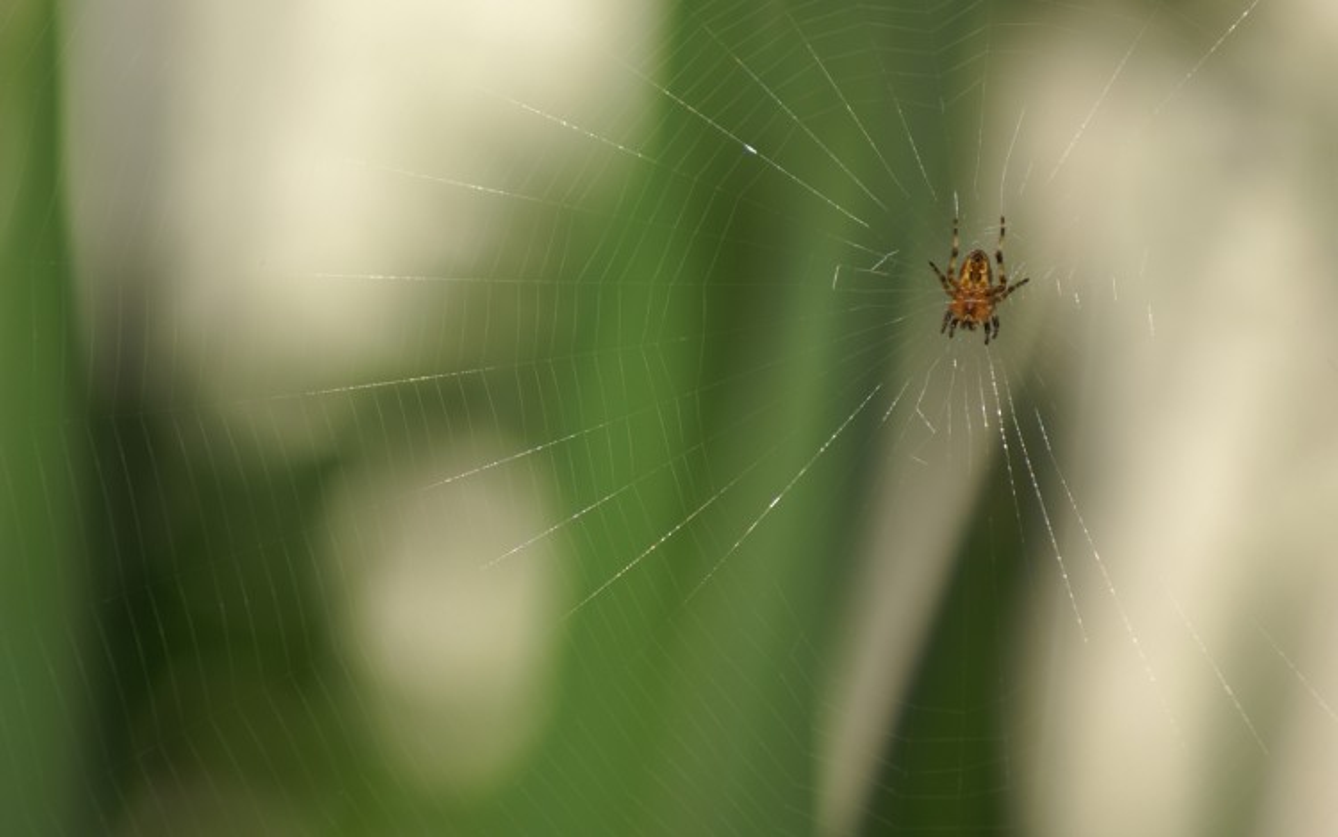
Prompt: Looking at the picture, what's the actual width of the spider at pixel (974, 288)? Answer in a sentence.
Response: I'd put it at 0.010m.

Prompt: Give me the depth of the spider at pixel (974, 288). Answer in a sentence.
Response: It's 0.214m away.

